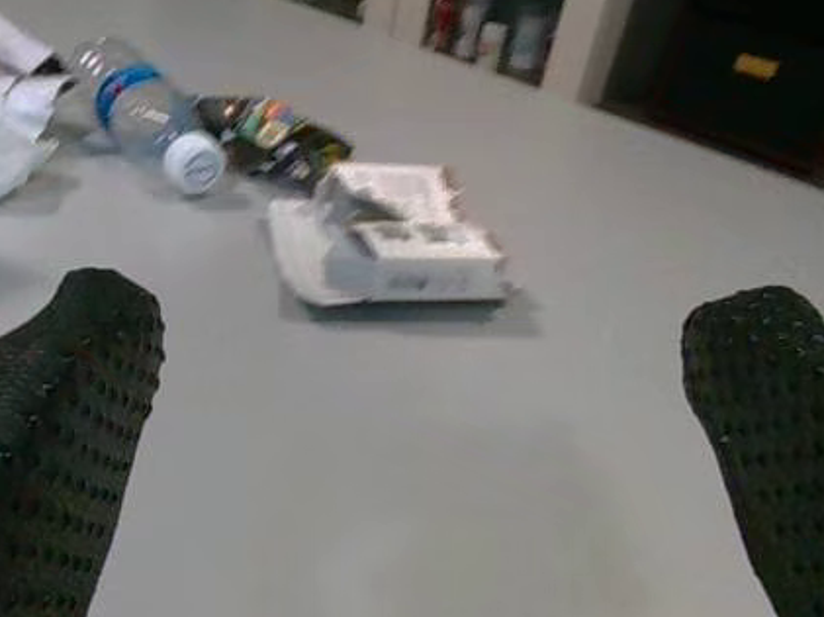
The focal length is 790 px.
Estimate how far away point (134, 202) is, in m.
0.404
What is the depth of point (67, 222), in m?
0.375
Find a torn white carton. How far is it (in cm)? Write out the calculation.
Location: (382, 236)
Endpoints: (271, 237), (484, 229)
Span in pixels = √((484 - 271)² + (237 - 229)²) = 213 px
Physical span ≈ 10.1 cm
Depth = focal length · physical span / span in pixels = 790 · 10.1 / 213 = 37.5 cm
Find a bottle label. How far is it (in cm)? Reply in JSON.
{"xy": [134, 75], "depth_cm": 44.0}
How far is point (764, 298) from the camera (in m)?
0.091
